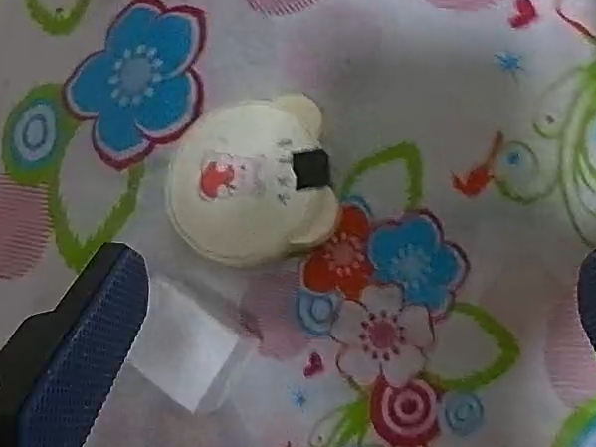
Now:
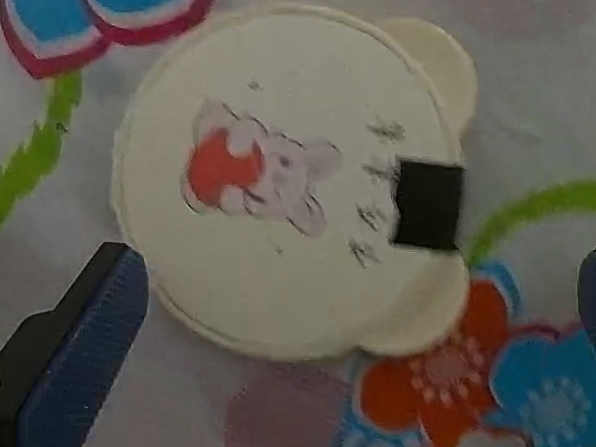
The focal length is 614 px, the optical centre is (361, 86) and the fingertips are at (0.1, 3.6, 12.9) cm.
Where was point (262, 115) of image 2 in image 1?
[229, 151]
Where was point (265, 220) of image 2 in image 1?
[238, 196]
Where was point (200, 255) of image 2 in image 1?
[211, 220]
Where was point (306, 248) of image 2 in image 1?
[258, 204]
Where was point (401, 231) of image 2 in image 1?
[299, 184]
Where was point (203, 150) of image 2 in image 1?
[206, 174]
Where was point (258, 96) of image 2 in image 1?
[226, 144]
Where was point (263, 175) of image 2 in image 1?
[234, 176]
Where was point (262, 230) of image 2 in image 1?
[237, 201]
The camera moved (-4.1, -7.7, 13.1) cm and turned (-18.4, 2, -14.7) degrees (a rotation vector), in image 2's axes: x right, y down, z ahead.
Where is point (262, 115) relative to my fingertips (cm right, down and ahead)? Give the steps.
Match in image 1: (229, 151)
Lens distortion: small
Corrected for the turn = (229, 151) rotated by (18.4, -2, 14.7) degrees = (216, -87)
Shift in y = -87 − 115 = -202 px
Pixels from centre = -87 − 86 = -173 px
Depth = (focal length × move down − pixels from centre × move ahead) ÷ shift = (614 × (-7.7) − (-173) × 13.1) ÷ (-202) = (-4727.8 − (-2266.3)) ÷ (-202) = -2461.5 ÷ (-202) = 12.2 cm
Right of the camera = (x − centre x) × depth ÷ focal length = (262 − 361) × 12.2 ÷ 614 = -2.0 cm
Down from the camera = (y − centre y) × depth ÷ focal length = (115 − 86) × 12.2 ÷ 614 = 0.6 cm
Offset = (right, down, depth) − fingertips = (-2.0, 0.6, 12.2) − (0.1, 3.6, 12.9) = (-2.1, -3.0, -0.7) cm
If I closed now, would that point be between the fingertips? no
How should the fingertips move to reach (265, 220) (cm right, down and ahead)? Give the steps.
Match in image 1: (238, 196)
Lens distortion: small
Corrected for the turn = (238, 196) rotated by (18.4, -2, 14.7) degrees = (217, -39)
Shift in y = -39 − 220 = -259 px
Pixels from centre = -39 − 86 = -125 px
Depth = (focal length × move down − pixels from centre × move ahead) ÷ shift = (614 × (-7.7) − (-125) × 13.1) ÷ (-259) = (-4727.8 − (-1637.5)) ÷ (-259) = -3090.3 ÷ (-259) = 11.9 cm
Right of the camera = (x − centre x) × depth ÷ focal length = (265 − 361) × 11.9 ÷ 614 = -1.9 cm
Down from the camera = (y − centre y) × depth ÷ focal length = (220 − 86) × 11.9 ÷ 614 = 2.6 cm
Offset = (right, down, depth) − fingertips = (-1.9, 2.6, 11.9) − (0.1, 3.6, 12.9) = (-2.0, -1.0, -1.0) cm
If I closed now, would that point be between the fingertips? maybe
